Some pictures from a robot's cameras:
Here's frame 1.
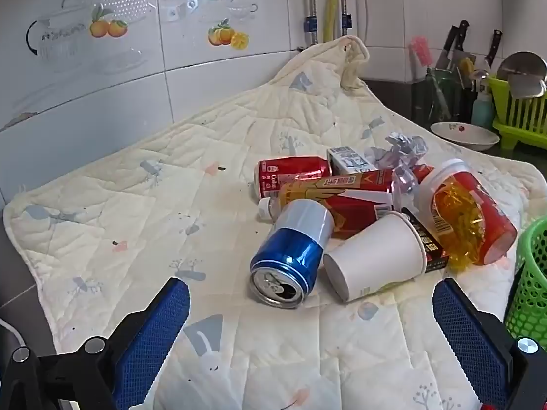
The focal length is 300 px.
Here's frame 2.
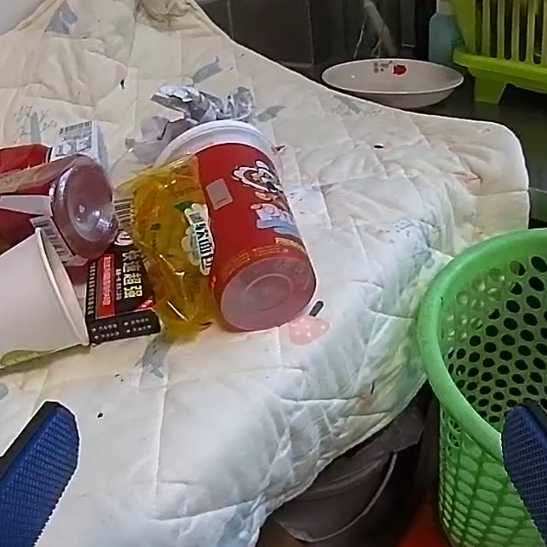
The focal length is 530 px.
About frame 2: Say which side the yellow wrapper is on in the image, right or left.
left

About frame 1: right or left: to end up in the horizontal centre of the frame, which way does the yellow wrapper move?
left

